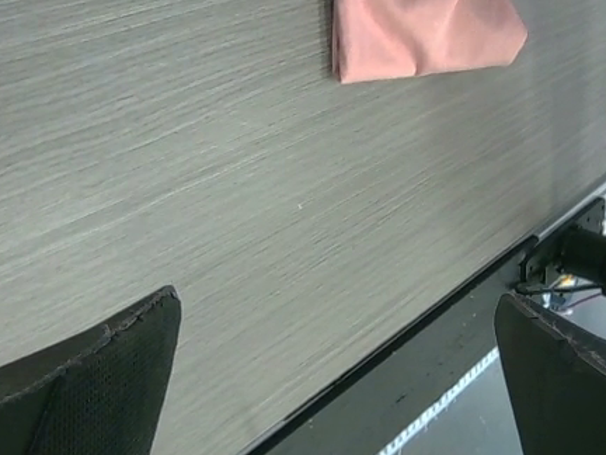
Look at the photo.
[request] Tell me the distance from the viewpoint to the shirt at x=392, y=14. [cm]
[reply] 39.0 centimetres
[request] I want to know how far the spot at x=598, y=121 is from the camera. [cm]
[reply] 67.3 centimetres
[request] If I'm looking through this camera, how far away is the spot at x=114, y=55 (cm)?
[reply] 30.3 centimetres
